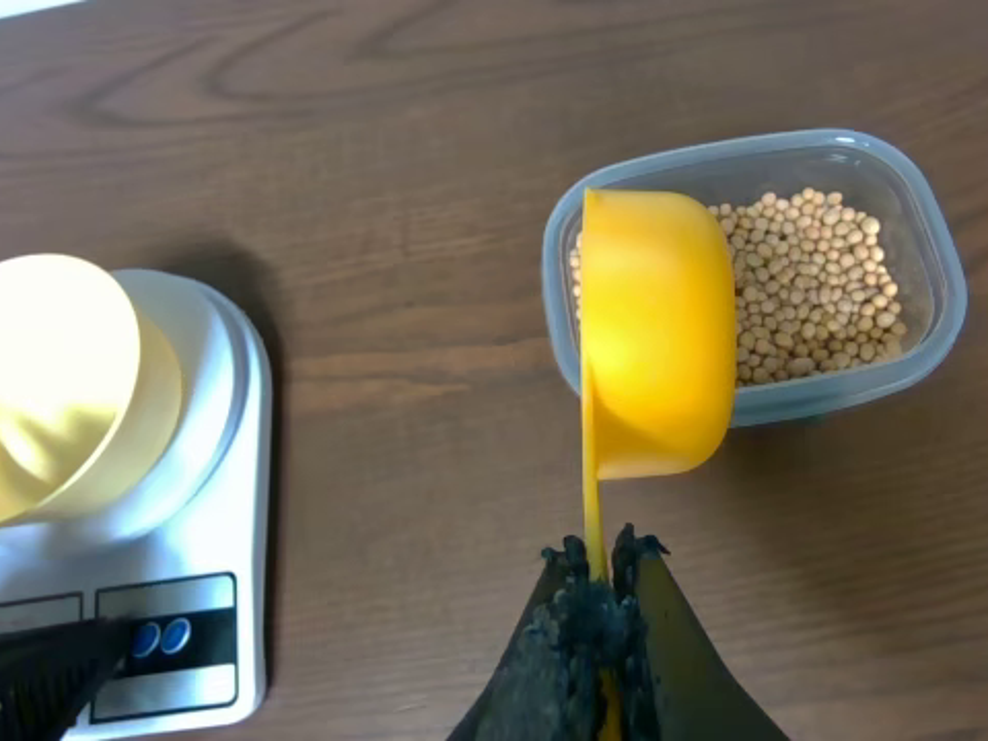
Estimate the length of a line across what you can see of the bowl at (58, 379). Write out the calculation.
Physical span ≈ 11.2 cm
Opposite edges: (57, 256), (57, 519)
Span in the image = 519 − 256 = 263 px
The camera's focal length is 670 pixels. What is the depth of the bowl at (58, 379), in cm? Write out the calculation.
Depth = focal length × physical span ÷ span in the image = 670 × 11.2 ÷ 263 = 28.5 cm
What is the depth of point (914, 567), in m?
0.284
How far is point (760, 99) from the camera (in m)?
0.381
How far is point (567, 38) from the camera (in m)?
0.414
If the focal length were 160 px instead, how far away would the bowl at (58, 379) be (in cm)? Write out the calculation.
Depth = focal length × physical span ÷ span in the image = 160 × 11.2 ÷ 263 = 6.8 cm
